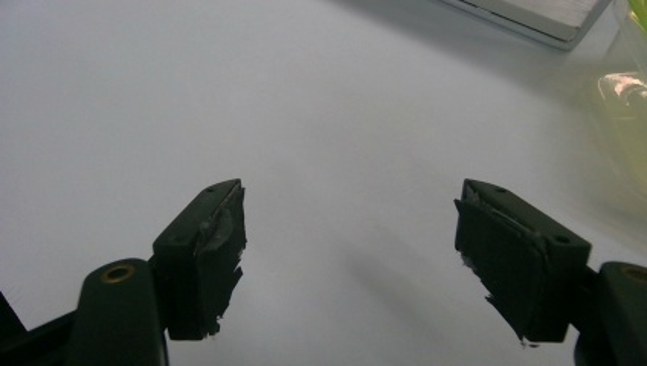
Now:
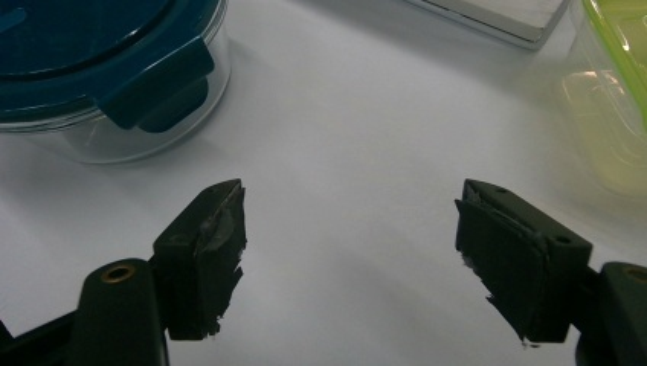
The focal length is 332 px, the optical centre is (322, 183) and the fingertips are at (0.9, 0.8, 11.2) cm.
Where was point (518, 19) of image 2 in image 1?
[551, 17]
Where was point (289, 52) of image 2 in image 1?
[306, 47]
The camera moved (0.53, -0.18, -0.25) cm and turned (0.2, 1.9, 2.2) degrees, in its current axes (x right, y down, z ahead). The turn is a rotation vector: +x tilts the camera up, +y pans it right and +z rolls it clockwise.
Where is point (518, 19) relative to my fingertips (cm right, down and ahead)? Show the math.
In image 1: (551, 17)
Lens distortion: small, but the parallax is too slight for a reliable depth
Estimated depth: about 20.5 cm
Right of the camera: about 12.2 cm
Down from the camera: about -10.3 cm
Offset = (right, down, depth) - fingertips = (12.2, -10.3, 20.5) - (0.9, 0.8, 11.2) = (11.3, -11.1, 9.3) cm
Between the fingers? no
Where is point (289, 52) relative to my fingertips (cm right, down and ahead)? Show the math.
In image 1: (306, 47)
Lens distortion: small
Corrected for the turn = (306, 47) rotated by (-0.2, -1.9, -2.2) degrees = (290, 49)
Parallax in y = 49 - 52 = -3 px, too small to triangulate
Estimated depth: about 22.9 cm
Right of the camera = (x - centre x) * depth / focal length = (289 - 322) * 22.9 / 332 = -2.3 cm
Down from the camera = (y - centre y) * depth / focal length = (52 - 183) * 22.9 / 332 = -9.0 cm
Offset = (right, down, depth) - fingertips = (-2.3, -9.0, 22.9) - (0.9, 0.8, 11.2) = (-3.2, -9.8, 11.7) cm
Between the fingers? no
